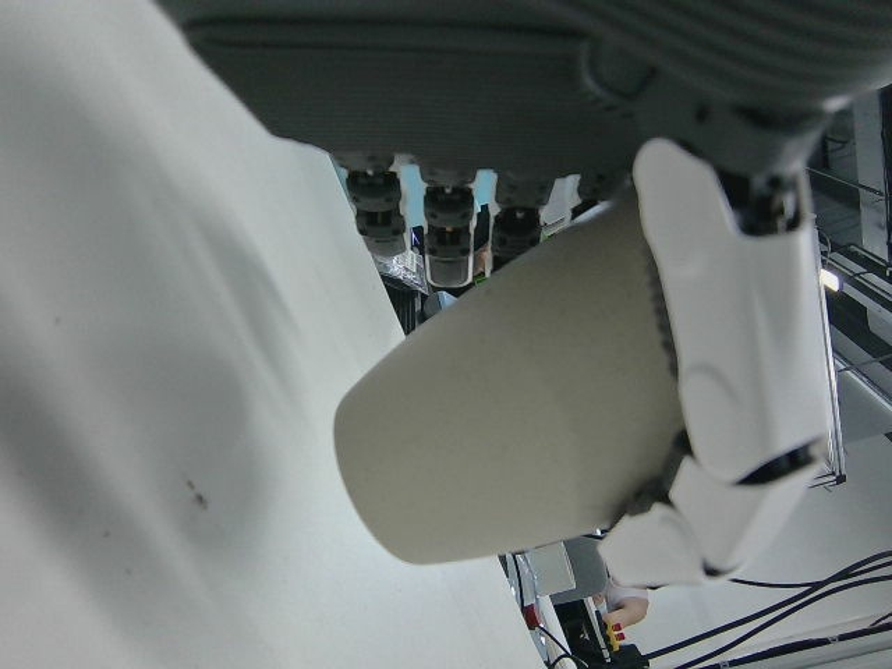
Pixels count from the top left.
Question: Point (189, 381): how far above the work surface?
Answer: Relative to the work surface, the height of point (189, 381) is 0.0 centimeters.

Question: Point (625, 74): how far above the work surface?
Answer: Point (625, 74) is 12.6 centimeters above the work surface.

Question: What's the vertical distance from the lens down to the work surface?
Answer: The lens's height over the work surface is 10.9 centimeters.

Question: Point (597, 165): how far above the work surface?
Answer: Relative to the work surface, the height of point (597, 165) is 12.2 centimeters.

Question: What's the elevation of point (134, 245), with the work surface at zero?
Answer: Point (134, 245) is 0.0 centimeters above the work surface.

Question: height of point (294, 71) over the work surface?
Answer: Relative to the work surface, the height of point (294, 71) is 8.9 centimeters.

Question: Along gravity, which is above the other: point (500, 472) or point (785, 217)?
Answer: The one that's higher is point (785, 217).

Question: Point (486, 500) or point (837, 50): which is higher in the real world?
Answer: Of point (486, 500) and point (837, 50), point (837, 50) is higher.

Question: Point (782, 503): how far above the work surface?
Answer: Measured up from the work surface, point (782, 503) is at 13.2 centimeters.

